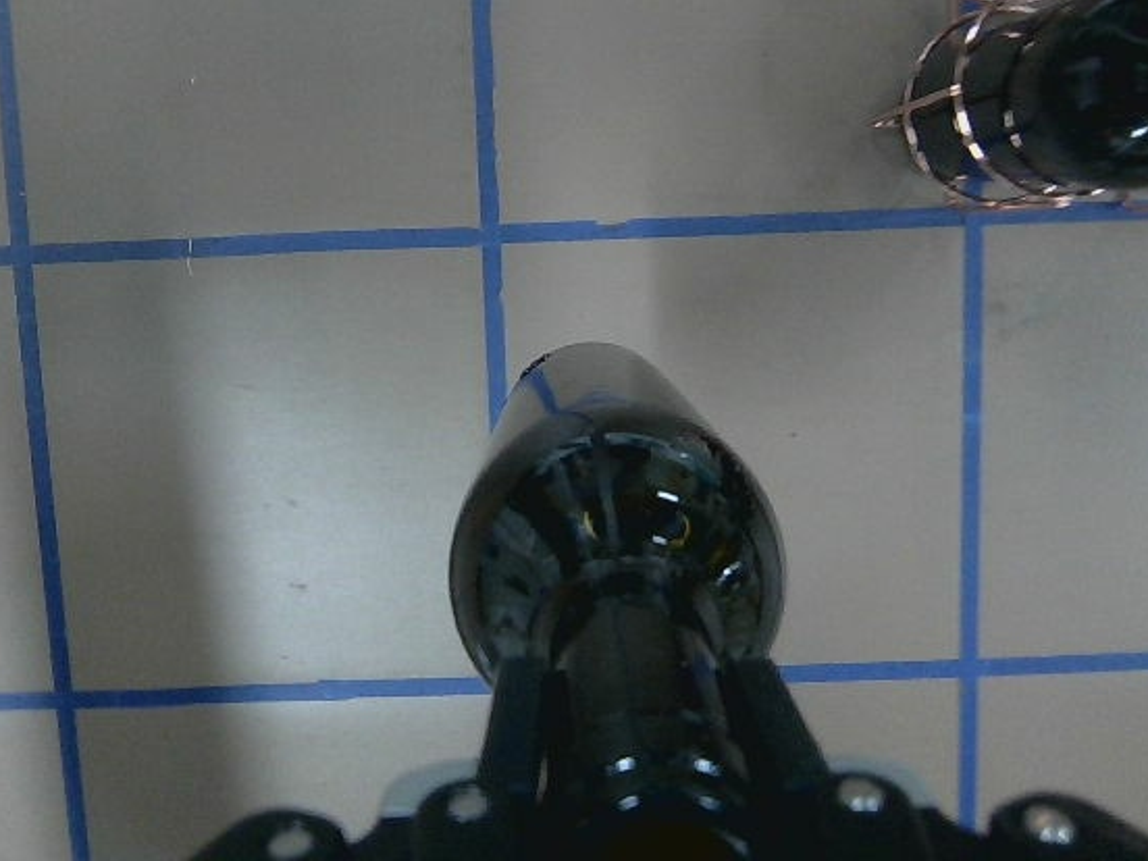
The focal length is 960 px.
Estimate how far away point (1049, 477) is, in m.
0.50
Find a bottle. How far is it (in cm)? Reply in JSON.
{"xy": [1092, 92], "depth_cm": 31.4}
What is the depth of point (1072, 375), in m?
0.49
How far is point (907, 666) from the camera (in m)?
0.51
